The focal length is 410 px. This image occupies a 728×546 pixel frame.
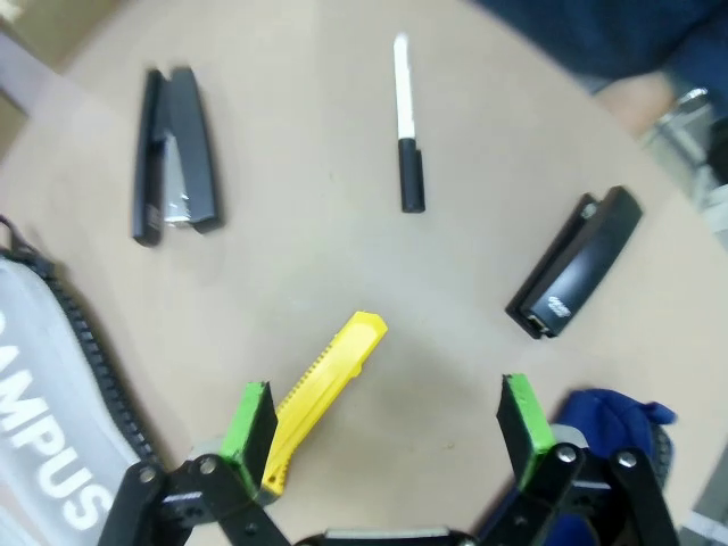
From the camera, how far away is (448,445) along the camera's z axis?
0.25 m

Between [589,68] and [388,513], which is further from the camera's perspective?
[589,68]

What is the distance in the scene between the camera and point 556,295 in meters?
0.23

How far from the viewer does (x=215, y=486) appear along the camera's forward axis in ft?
0.29

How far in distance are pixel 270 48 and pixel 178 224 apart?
0.15m

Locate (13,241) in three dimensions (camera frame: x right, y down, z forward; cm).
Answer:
(-23.2, -2.7, 19.9)

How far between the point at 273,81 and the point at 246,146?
5.5cm

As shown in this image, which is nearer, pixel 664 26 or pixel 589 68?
pixel 664 26

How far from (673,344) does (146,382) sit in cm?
41.5

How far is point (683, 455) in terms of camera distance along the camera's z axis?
0.28 meters

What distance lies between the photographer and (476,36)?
28.9 centimetres

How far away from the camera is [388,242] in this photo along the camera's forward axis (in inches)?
10.31

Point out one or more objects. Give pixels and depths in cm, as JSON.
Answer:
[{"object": "yellow utility knife", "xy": [324, 393], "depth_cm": 23.8}]

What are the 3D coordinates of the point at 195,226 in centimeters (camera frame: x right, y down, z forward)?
(-10.3, -3.4, 23.4)

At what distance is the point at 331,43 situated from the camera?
273 millimetres

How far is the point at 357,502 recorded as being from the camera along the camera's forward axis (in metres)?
0.24

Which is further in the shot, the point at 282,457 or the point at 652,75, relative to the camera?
the point at 652,75

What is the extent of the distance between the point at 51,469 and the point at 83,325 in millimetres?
93
